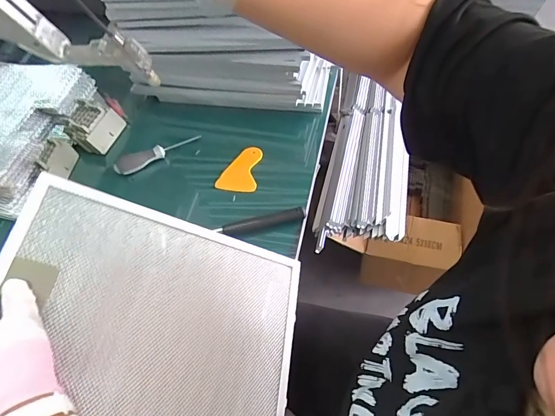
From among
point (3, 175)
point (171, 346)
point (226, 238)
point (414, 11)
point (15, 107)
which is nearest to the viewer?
point (414, 11)

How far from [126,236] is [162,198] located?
55.1 cm

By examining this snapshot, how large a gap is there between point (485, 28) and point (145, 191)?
2.787 feet

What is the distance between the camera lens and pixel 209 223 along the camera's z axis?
3.538 ft

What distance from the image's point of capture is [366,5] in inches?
12.65

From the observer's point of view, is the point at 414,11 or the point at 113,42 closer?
the point at 113,42

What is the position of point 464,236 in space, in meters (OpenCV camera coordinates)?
(0.483, 0.074, 0.924)

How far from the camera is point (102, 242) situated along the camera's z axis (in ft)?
1.462

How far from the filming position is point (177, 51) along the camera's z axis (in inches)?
26.49

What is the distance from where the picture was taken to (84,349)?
15.78 inches

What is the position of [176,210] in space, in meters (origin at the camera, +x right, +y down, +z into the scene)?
(-0.268, 0.008, 1.033)

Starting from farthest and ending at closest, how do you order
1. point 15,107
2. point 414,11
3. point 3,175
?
point 15,107
point 3,175
point 414,11

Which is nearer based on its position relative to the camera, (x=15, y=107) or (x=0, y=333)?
(x=0, y=333)

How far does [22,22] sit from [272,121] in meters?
0.517

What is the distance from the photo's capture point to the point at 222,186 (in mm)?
665

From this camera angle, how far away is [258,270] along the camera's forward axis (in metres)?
0.530

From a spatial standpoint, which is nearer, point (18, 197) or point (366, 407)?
point (366, 407)

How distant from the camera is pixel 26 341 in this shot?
329 mm

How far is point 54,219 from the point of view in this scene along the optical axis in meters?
0.427

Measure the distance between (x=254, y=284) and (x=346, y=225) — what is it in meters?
0.309

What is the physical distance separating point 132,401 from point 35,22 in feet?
1.172

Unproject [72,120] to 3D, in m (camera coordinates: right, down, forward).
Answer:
(-0.365, -0.155, 0.723)

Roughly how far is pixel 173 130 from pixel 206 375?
56.0cm
